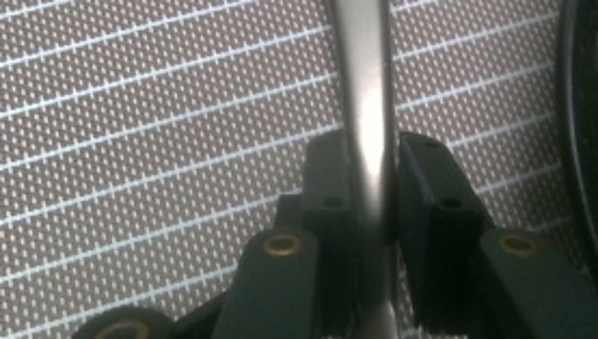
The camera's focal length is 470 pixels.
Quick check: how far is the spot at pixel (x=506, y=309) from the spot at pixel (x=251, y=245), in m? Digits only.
0.04
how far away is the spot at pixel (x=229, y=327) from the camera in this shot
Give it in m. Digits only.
0.06
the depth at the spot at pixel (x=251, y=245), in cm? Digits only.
7
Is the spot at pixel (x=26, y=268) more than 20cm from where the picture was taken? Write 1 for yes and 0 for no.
0
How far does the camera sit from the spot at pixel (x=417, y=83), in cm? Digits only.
11
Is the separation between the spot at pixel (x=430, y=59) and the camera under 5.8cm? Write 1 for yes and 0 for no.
0
